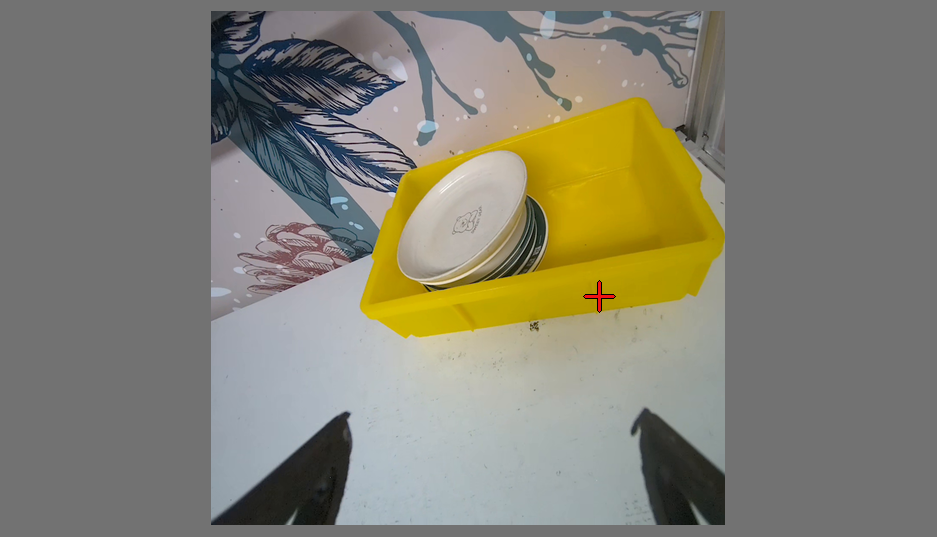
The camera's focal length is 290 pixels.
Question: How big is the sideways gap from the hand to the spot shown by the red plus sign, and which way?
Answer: Should be 10.9 centimeters right.

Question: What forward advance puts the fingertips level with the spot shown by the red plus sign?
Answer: Around 19.1 centimeters to go.

